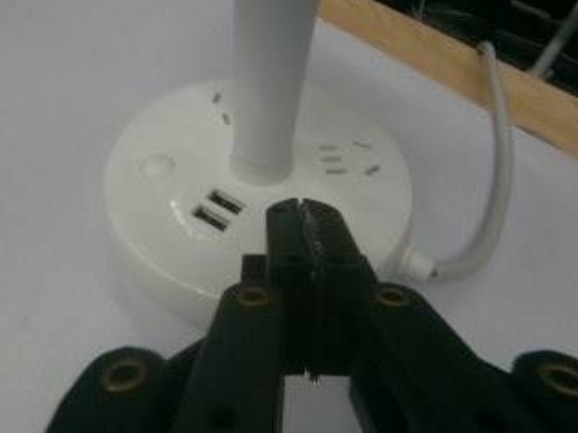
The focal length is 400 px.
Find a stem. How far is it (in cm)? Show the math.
Position in the image: (270, 76)
Edges: (234, 87), (302, 89)
Span in the image = √((302 - 234)² + (89 - 87)²) = 68 px
Real span ≈ 2.0 cm
Distance from the camera = focal length × real span / span in the image = 400 × 2.0 / 68 = 11.8 cm
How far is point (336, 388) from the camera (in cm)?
13.2
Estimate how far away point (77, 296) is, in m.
0.15
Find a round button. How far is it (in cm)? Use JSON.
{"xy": [158, 164], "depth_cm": 14.9}
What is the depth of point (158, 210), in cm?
13.6
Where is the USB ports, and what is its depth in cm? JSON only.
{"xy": [211, 217], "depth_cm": 13.5}
